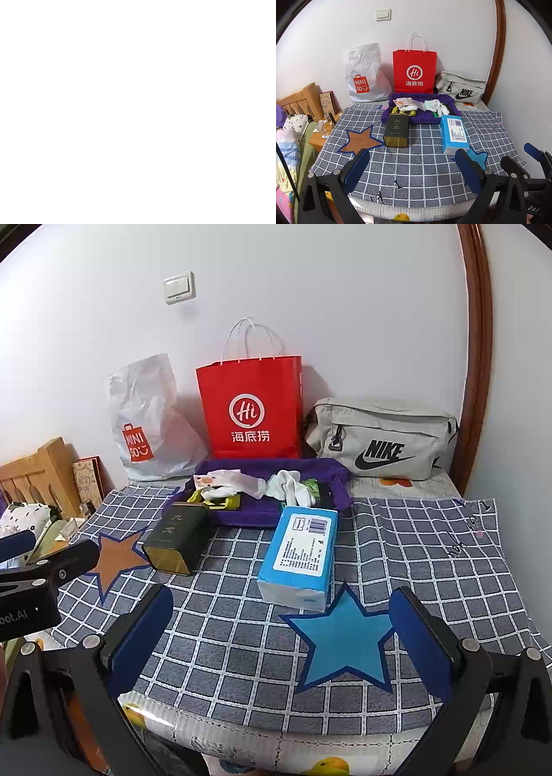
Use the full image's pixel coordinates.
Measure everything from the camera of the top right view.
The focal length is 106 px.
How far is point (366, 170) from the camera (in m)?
0.289
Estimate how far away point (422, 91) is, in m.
0.597
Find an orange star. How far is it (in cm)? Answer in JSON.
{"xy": [360, 139], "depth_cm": 37.6}
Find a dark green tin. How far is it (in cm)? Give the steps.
Location: (396, 130)
Opposite edges: (385, 129), (408, 130)
Apparent span = sqrt((408 - 385)^2 + (130 - 129)^2) = 23 px
True span ≈ 8.0 cm
Depth = focal length * true span / apparent span = 106 * 8.0 / 23 = 36.9 cm
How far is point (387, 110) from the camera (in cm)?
46.0
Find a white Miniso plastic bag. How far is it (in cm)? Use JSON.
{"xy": [364, 74], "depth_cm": 43.3}
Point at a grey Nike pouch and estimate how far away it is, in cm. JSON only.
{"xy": [462, 87], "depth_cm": 55.6}
